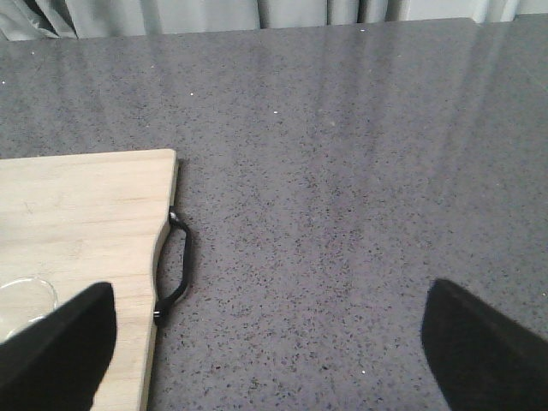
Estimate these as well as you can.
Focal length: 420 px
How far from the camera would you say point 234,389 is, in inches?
Approx. 11.2 inches
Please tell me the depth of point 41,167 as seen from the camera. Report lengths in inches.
Approx. 16.9 inches
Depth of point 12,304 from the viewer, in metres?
Approx. 0.311 metres
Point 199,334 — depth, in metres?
Approx. 0.314 metres
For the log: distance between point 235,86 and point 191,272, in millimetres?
Approx. 310 millimetres
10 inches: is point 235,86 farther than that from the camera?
Yes
